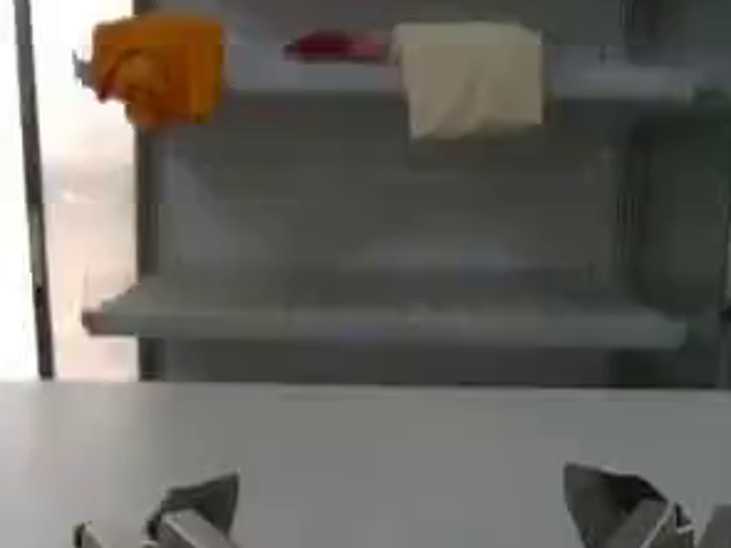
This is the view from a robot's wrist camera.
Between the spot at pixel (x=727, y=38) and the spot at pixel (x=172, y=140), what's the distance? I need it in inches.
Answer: 38.0 inches
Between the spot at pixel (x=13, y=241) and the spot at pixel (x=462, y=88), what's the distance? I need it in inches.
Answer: 45.6 inches
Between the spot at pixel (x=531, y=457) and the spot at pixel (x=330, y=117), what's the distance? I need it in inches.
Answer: 42.8 inches
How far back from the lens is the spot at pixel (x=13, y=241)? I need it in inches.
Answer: 72.6 inches
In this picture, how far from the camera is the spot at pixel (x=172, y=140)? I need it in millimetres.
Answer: 1563 millimetres
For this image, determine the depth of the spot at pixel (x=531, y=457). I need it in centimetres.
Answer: 54.3 centimetres
